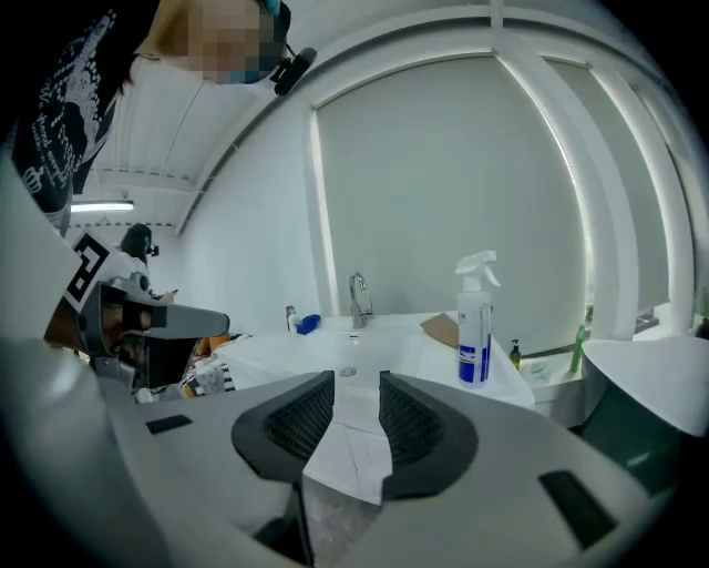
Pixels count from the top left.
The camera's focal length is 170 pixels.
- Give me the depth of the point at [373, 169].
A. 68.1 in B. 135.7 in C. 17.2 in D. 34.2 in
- D
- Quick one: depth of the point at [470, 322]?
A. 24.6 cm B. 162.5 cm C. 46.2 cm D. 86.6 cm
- A
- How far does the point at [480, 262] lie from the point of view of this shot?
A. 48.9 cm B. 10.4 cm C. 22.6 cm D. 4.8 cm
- C
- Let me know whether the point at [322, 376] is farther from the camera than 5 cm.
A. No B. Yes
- B
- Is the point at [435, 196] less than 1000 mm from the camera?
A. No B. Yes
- B
